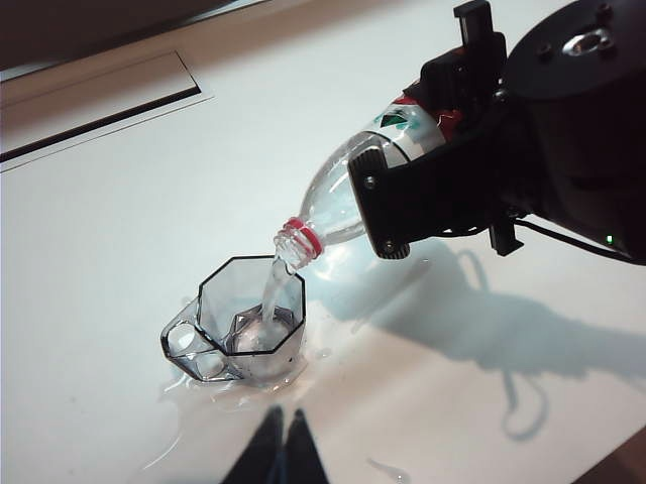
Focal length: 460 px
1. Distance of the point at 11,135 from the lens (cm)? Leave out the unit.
54.7
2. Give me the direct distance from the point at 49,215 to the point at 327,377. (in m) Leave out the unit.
0.341
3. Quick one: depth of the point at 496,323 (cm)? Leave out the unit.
43.3
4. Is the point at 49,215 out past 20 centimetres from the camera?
Yes
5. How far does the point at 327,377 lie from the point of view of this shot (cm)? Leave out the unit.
40.3
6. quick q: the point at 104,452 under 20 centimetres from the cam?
No
